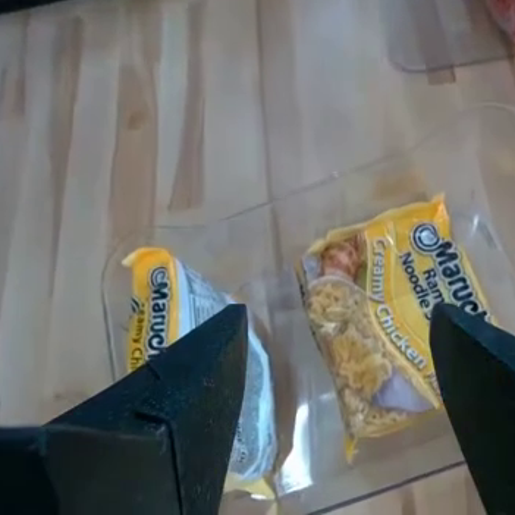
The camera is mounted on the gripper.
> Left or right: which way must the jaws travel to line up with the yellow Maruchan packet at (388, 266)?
right
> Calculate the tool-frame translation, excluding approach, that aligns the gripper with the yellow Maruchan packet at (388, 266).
right: 46 mm; down: 65 mm
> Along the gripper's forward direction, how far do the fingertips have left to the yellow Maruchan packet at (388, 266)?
around 196 mm
